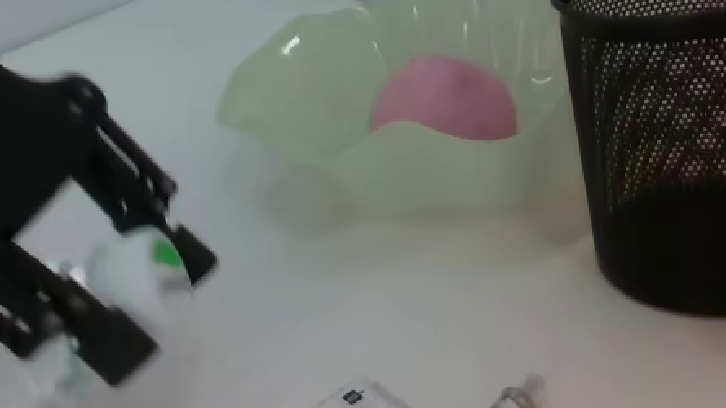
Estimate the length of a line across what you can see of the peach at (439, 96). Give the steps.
Actual size ≈ 5.9 cm
Edges: (381, 91), (513, 103)
Size in pixels = √((513 - 381)² + (103 - 91)²) = 133 px
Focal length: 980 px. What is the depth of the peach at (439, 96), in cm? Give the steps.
Distance = focal length × actual size / size in pixels = 980 × 5.9 / 133 = 43.5 cm
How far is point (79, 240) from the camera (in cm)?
49.5
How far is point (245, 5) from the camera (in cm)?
85.4
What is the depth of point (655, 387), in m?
0.298
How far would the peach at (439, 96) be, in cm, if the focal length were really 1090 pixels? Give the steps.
Distance = focal length × actual size / size in pixels = 1090 × 5.9 / 133 = 48.4 cm
